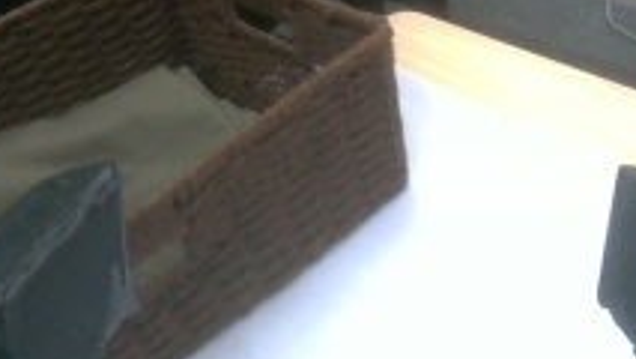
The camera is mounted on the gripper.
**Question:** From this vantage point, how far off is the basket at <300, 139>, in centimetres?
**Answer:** Roughly 34.0 cm.

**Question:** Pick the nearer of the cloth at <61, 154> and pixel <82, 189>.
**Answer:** Pixel <82, 189>.

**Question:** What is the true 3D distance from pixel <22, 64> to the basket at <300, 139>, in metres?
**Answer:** Around 0.264 m.

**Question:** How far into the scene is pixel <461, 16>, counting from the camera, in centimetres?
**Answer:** Somewhere near 177.1 cm.

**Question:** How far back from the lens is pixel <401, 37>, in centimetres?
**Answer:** 58.7 cm, roughly.

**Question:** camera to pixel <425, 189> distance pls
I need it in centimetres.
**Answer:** Close to 42.5 cm.

